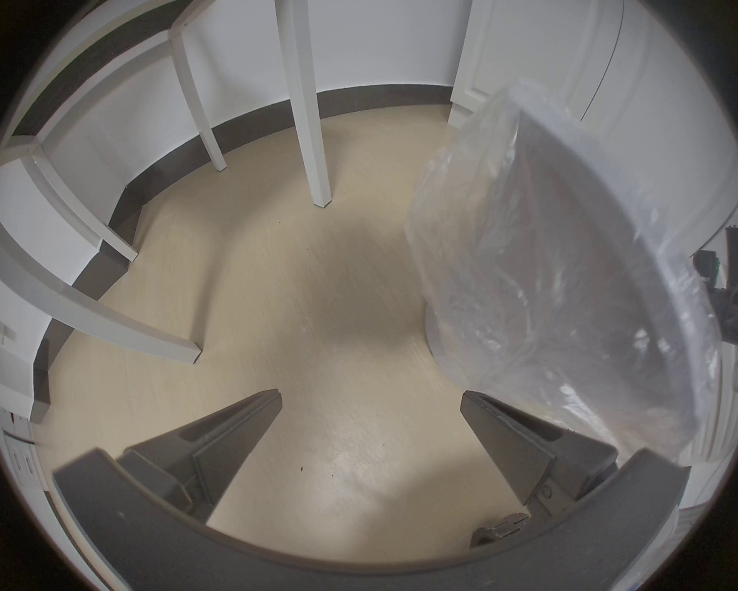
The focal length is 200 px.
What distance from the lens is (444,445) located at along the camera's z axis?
0.198m

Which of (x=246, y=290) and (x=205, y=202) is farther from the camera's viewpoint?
(x=205, y=202)

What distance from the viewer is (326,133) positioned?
477mm

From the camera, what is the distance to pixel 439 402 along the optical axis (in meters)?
0.220

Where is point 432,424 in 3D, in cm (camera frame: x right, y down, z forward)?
(7.8, 15.7, 21.0)

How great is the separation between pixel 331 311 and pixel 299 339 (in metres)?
0.057

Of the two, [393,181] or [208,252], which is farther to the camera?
[393,181]

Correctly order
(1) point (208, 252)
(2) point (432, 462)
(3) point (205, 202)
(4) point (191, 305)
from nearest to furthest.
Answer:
1. (2) point (432, 462)
2. (4) point (191, 305)
3. (1) point (208, 252)
4. (3) point (205, 202)

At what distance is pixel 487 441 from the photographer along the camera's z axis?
2.60 inches

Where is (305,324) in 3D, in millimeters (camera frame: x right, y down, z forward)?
(-84, 39, 256)

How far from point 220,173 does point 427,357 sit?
2.133 feet

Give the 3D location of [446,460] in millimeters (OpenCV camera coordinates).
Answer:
(96, 203, 190)

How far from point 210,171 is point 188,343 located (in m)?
0.507

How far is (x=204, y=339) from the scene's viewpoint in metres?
0.240

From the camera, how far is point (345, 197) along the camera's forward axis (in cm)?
35.5

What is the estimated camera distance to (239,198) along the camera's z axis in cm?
35.8

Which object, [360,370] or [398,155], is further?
[398,155]

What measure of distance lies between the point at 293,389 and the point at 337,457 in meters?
0.098

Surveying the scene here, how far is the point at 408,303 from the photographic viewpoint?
10.70 inches

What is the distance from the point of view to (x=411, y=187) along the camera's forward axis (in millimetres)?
376

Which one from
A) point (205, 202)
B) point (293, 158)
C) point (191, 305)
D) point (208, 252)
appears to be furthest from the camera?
point (293, 158)

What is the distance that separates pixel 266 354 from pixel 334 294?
123 mm

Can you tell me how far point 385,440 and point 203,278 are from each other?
37.2cm
